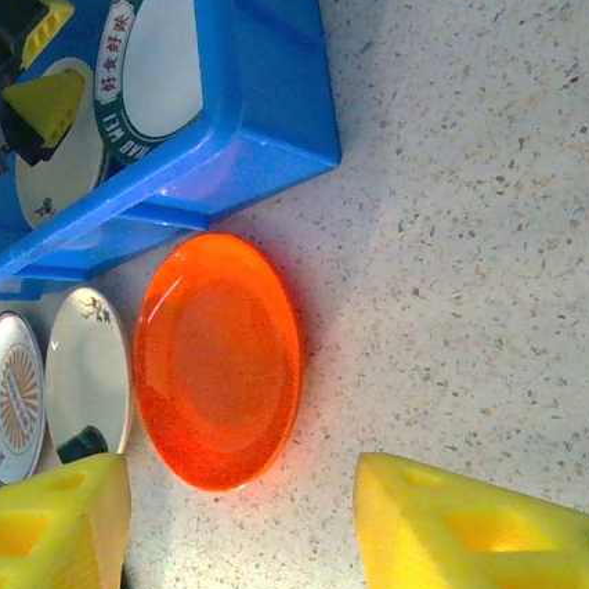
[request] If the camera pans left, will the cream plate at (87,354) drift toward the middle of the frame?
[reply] Yes
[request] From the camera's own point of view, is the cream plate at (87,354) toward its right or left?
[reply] Left
